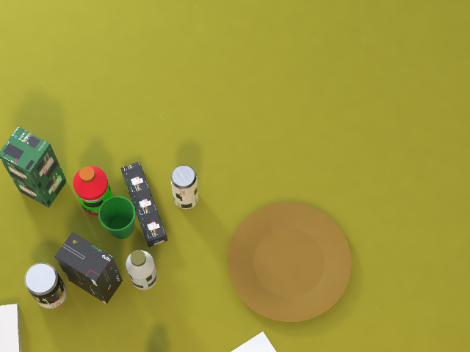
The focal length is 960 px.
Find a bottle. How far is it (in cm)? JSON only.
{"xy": [142, 270], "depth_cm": 187.7}
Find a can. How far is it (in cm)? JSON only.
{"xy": [184, 186], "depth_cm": 192.5}
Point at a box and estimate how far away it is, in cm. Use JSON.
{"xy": [89, 268], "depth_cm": 181.8}
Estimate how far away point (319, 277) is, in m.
1.992
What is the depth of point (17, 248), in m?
2.016
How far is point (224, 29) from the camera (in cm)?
220.8
